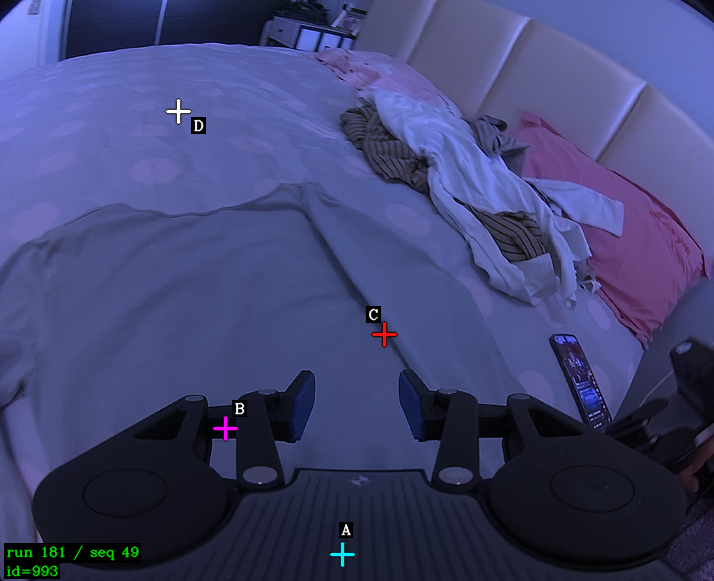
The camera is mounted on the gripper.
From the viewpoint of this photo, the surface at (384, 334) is thirty-two centimetres away.
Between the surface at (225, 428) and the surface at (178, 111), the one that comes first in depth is the surface at (225, 428).
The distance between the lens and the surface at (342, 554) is four centimetres.
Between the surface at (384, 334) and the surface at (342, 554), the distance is twenty-eight centimetres.
